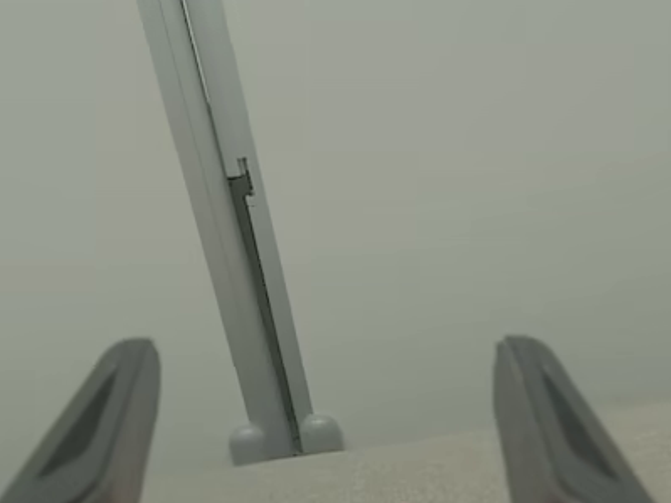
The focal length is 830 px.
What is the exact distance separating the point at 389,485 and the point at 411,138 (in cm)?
37.4

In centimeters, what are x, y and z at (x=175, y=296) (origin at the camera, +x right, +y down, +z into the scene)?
(-15.1, 4.3, 78.0)

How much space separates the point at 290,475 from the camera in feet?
1.521

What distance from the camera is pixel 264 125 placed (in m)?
0.735

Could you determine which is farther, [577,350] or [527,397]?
[577,350]

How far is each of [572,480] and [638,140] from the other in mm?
690

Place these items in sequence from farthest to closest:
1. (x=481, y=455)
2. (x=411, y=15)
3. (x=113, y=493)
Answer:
1. (x=411, y=15)
2. (x=481, y=455)
3. (x=113, y=493)

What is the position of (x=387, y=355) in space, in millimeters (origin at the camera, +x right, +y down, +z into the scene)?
(49, 99, 787)

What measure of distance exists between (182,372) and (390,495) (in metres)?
0.421

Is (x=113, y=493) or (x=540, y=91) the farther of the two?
(x=540, y=91)

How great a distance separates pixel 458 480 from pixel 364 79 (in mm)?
401

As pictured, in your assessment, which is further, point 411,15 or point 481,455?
point 411,15

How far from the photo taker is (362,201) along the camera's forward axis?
74.7 centimetres

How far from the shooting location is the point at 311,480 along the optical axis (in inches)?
17.63

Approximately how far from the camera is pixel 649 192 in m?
0.730

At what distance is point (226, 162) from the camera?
74.7cm

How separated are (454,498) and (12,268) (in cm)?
53.6

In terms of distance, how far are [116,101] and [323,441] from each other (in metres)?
0.371

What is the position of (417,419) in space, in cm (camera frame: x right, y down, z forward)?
(7.9, 16.2, 80.0)

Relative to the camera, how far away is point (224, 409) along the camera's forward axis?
0.810 metres

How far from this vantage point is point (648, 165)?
0.724m

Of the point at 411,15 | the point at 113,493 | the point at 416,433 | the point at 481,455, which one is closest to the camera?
the point at 113,493

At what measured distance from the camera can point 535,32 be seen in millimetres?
702
